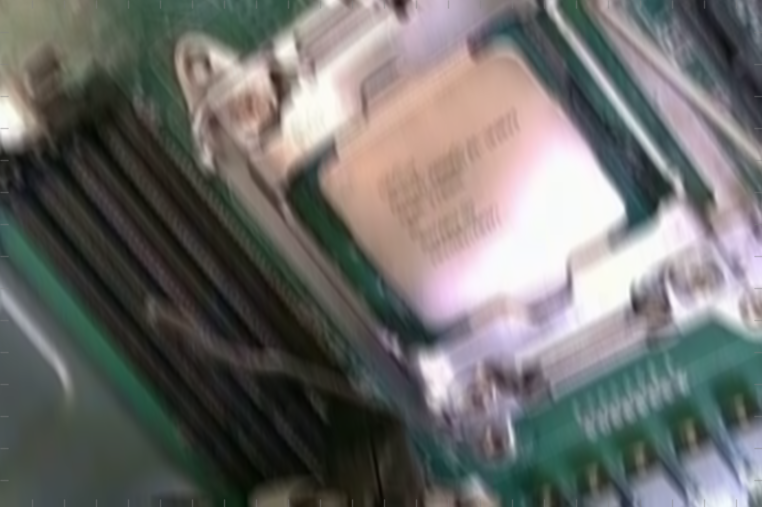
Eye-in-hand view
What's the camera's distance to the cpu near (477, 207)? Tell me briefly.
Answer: 6.0 in from the camera.
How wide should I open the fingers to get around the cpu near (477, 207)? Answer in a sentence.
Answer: I'd put it at 1.7 in.
